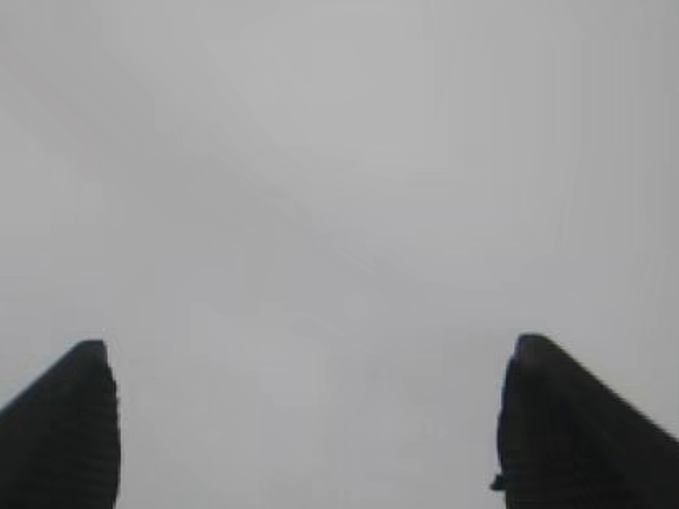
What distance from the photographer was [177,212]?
326mm

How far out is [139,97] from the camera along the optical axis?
12.59 inches

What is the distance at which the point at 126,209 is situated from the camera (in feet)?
1.055

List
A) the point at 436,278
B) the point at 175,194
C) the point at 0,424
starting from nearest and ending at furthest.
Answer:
the point at 0,424, the point at 175,194, the point at 436,278

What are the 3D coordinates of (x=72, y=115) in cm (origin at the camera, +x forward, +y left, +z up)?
(31.4, 10.6, 5.6)

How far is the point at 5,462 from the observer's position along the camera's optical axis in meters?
0.084

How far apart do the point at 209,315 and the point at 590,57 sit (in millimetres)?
210

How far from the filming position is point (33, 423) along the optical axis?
0.301 ft

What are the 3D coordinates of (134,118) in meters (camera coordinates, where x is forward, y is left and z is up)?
(0.320, 0.083, 0.055)

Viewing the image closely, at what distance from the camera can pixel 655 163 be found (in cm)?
38.5

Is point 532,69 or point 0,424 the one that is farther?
point 532,69

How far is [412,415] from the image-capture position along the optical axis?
35.9 cm

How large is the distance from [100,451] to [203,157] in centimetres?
23.0

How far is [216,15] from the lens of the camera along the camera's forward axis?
325mm

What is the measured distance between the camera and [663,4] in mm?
380

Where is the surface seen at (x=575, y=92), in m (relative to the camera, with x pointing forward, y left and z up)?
(0.371, -0.109, 0.075)

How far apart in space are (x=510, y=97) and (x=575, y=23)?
0.157 ft

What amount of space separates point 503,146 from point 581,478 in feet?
0.932

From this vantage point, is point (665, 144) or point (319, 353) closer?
point (319, 353)

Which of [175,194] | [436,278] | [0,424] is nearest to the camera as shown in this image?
[0,424]

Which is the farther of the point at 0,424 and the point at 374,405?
the point at 374,405

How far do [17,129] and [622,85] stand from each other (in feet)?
0.887
